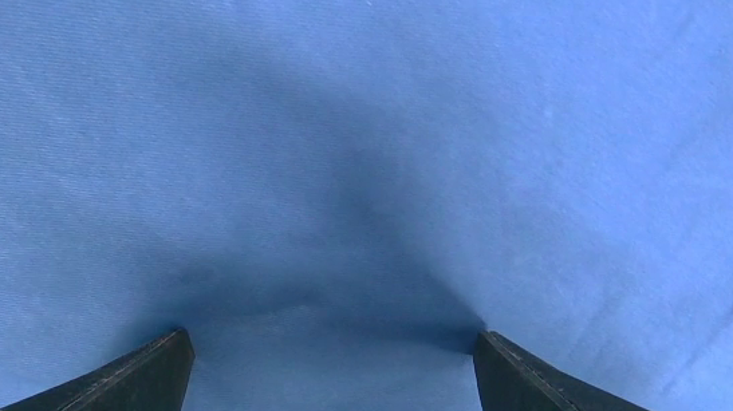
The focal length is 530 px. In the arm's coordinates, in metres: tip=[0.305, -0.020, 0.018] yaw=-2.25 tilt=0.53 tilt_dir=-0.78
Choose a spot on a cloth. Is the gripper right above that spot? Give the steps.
Cloth: pixel (331, 162)
Spot straight below the gripper: (329, 338)
Offset right in the picture ≈ 0.001 m
Offset up in the picture ≈ 0.051 m
Picture right, in the arm's axes = (cos(yaw), sin(yaw)) = (cos(-2.25), sin(-2.25)) = (-0.628, -0.778)
Picture up, in the arm's axes = (-sin(yaw), cos(yaw)) = (0.778, -0.628)
Move = offset right × picture right + offset up × picture up = 0.001 × (-0.628, -0.778) + 0.051 × (0.778, -0.628) = (0.039, -0.033) m
Target = tip + move = (0.305, -0.020) + (0.039, -0.033) = (0.344, -0.053) m
Distance to move = √(0.039² + (-0.033)²) = 0.051 m
Lined up (within 0.02 m)? 0.051 ≥ 0.02, so no
